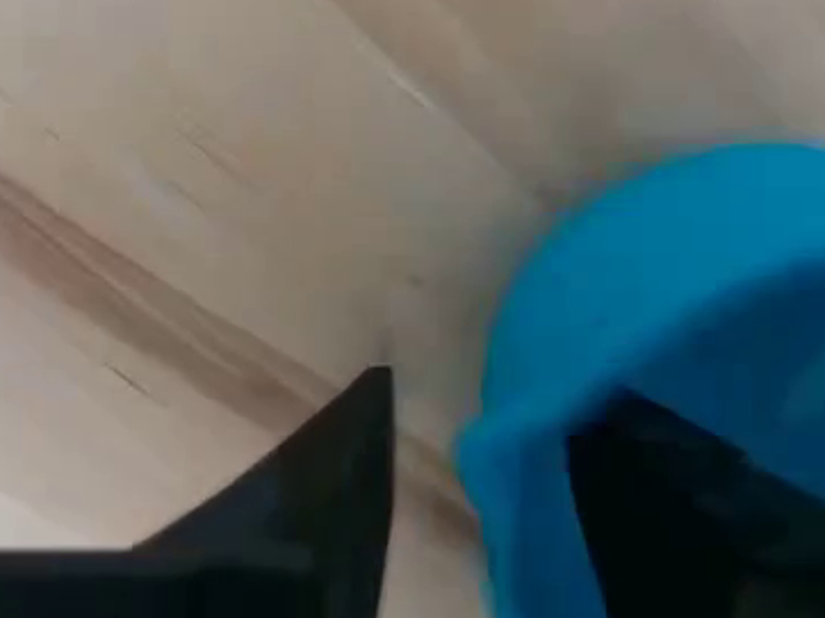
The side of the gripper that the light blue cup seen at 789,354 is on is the right.
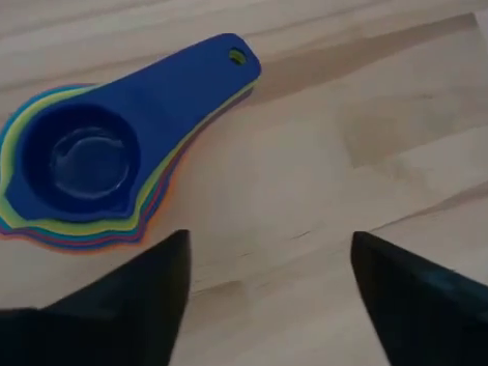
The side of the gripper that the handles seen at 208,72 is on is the left.
